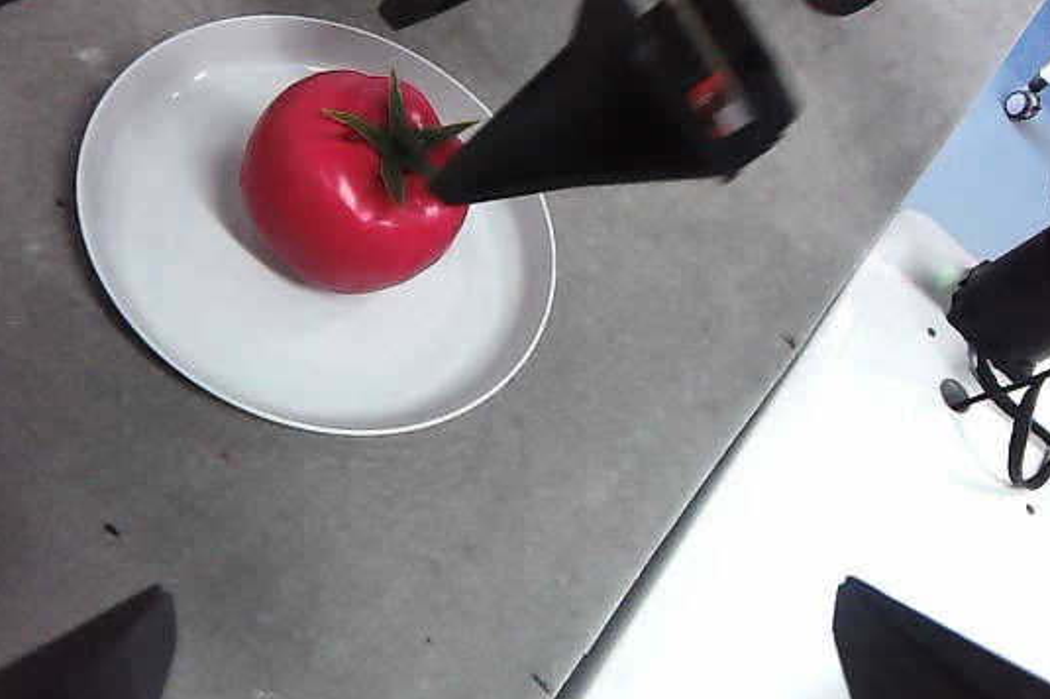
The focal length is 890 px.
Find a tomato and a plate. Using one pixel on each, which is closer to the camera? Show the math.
Tomato: at (346, 146), depth ~ 31.0 cm
Plate: at (399, 360), depth ~ 35.4 cm
Compare the depths: 31.0 < 35.4
Answer: tomato
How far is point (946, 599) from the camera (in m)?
0.43
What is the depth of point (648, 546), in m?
0.37
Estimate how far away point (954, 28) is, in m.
0.63
